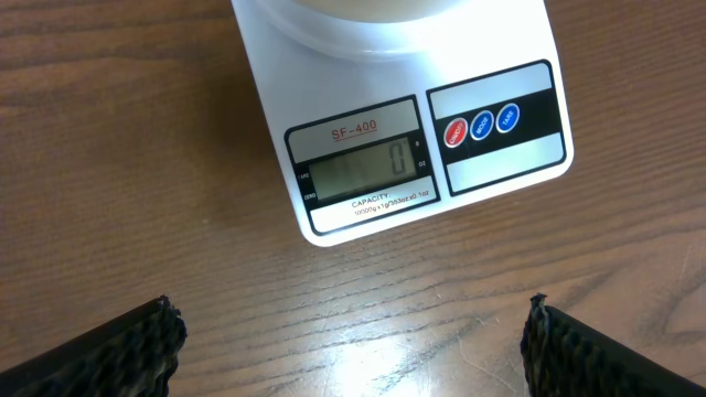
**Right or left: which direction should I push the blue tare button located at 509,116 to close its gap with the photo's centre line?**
left

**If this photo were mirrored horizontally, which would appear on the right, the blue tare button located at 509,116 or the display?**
the display

